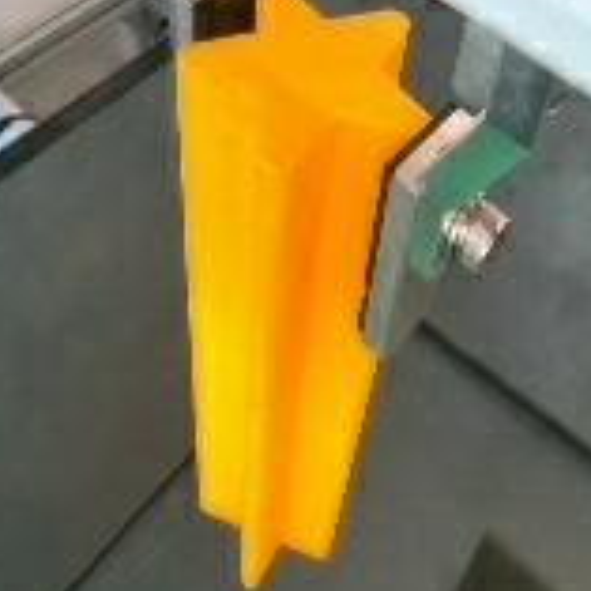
Compare point (562,555) with point (47,103): which one is closer to the camera?
point (562,555)
How far is point (528,175) from where the picture was taken?
0.517 meters
Determine whether point (476,351) is positioned at a distance of less than 0.3 meters from the camera. (yes/no)
no
What's the camera's distance to point (491,314)?
0.520 meters
Guess how far point (103,348) is from the lens.
0.435 meters
If you stretched a string from point (562,555) straight to point (148,190), how long would it be?
0.379 meters
Please report the distance between the lens and point (148,190).
0.464 meters
What is the Euclidean distance between point (476,351) and point (528,175)?
0.121 meters
